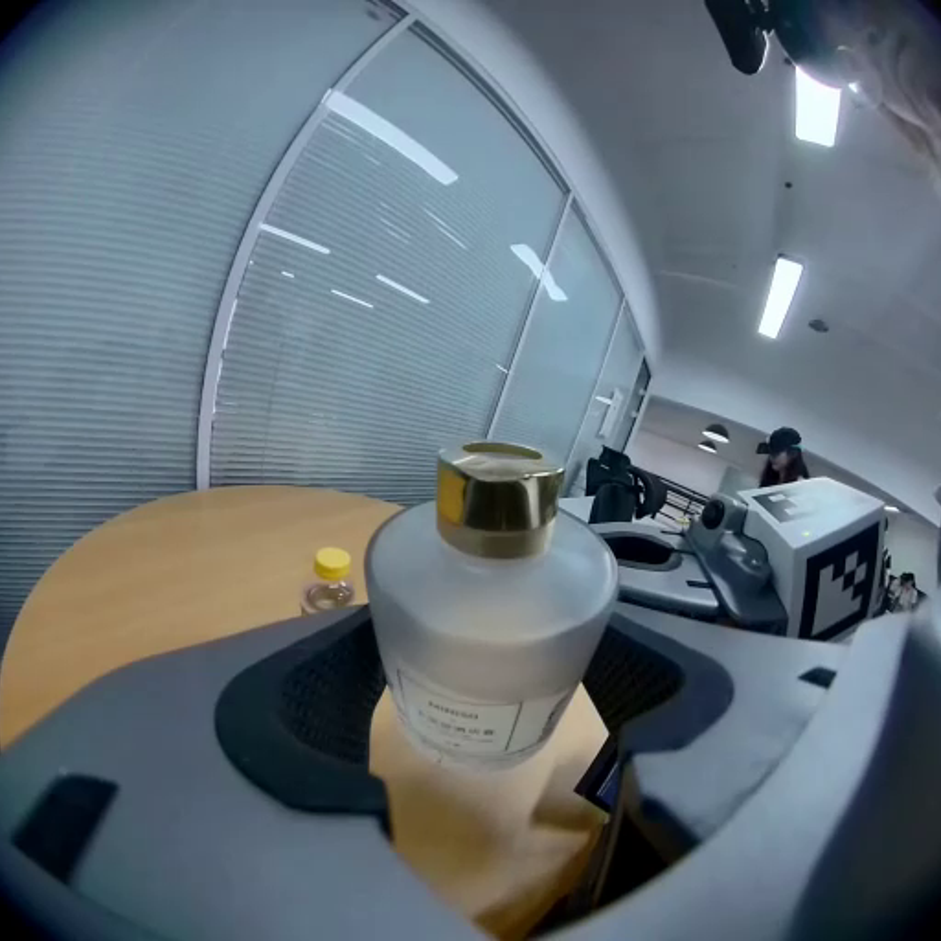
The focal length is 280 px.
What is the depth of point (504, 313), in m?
1.11
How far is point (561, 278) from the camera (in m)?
1.28
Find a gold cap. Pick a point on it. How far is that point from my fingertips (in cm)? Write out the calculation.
Where the fingertips would meet: at (503, 598), depth ≈ 11.0 cm
Gold cap: at (495, 491), depth ≈ 4.8 cm
Forward = object depth − fingertip depth = 4.8 − 11.0 = -6.2 cm
Right of the fingertips ≈ -0.6 cm
Down from the fingertips ≈ -5.0 cm
Distance = √(forward² + right² + down²) = √((-6.2)² + (-0.6)² + (-5.0)²) = 8.0 cm
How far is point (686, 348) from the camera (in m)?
3.10
